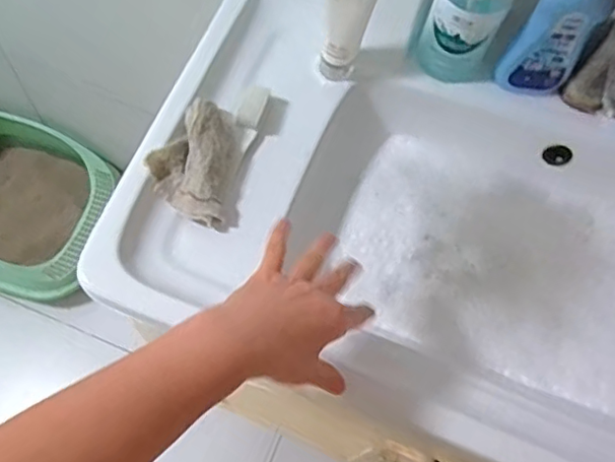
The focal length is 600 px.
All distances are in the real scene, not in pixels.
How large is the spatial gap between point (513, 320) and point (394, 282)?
0.130 metres

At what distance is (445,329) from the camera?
648 mm

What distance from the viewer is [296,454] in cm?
133.7

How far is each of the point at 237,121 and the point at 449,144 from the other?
0.265 m

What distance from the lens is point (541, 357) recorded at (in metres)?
0.645

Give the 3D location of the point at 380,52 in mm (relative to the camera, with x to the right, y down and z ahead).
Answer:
(83, -207, 725)

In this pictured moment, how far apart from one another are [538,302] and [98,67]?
1.155m

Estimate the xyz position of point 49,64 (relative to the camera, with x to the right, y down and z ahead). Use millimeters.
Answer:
(-578, -372, 1327)

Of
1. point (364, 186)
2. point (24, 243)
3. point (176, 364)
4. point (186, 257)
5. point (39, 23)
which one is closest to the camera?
point (176, 364)

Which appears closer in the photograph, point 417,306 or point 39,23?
point 417,306

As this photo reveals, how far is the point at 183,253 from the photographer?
23.04 inches

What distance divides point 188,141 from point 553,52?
36.8cm

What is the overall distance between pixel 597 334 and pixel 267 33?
48.4 cm

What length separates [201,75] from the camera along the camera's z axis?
638 mm

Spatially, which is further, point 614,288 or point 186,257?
point 614,288

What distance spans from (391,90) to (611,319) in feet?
1.133

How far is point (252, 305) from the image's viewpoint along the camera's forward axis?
40.3 centimetres

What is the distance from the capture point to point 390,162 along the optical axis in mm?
721

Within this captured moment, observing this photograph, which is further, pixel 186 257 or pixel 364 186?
pixel 364 186

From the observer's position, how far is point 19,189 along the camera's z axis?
1429 mm

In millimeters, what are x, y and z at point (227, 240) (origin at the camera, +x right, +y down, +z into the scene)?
(-80, 9, 598)

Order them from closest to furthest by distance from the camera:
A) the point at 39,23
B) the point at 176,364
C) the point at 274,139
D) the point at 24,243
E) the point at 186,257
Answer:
1. the point at 176,364
2. the point at 186,257
3. the point at 274,139
4. the point at 39,23
5. the point at 24,243

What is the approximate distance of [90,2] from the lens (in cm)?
131.8
